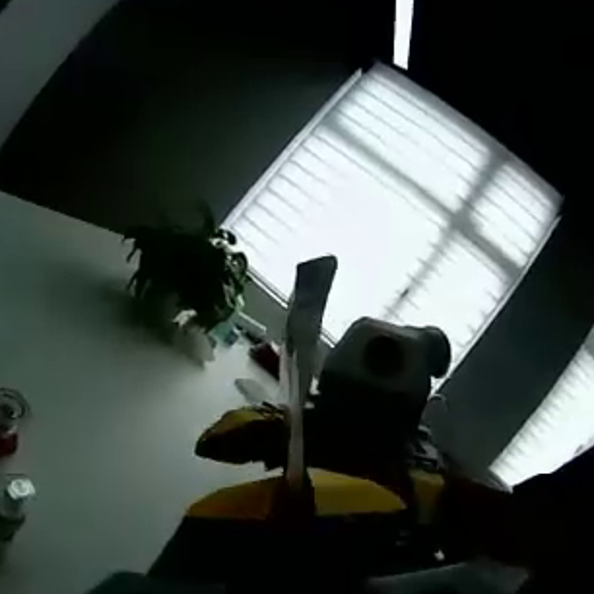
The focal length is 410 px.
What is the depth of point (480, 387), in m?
2.362
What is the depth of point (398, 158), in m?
2.622
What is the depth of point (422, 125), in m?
2.607
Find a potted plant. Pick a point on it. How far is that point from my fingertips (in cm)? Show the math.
Where the fingertips would meet: pixel (283, 443), depth ≈ 12.4 cm
Potted plant: pixel (191, 276), depth ≈ 111.1 cm
Ahead = object depth − fingertip depth = 111.1 − 12.4 = 98.7 cm
Right of the fingertips ≈ -27.4 cm
Down from the fingertips ≈ -7.4 cm
Straight-line distance = √(ahead² + right² + down²) = √(98.7² + (-27.4)² + (-7.4)²) = 102.7 cm
